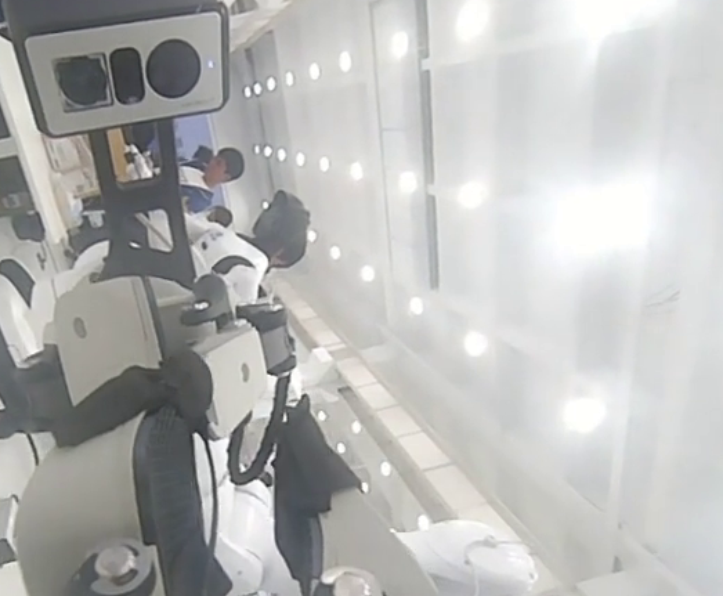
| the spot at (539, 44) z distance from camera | 216.4 in |
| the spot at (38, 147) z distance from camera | 79.4 in |
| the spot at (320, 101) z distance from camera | 293.4 in |
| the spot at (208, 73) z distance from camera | 8.3 in |
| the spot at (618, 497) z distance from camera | 192.1 in |
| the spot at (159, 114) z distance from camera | 8.2 in |
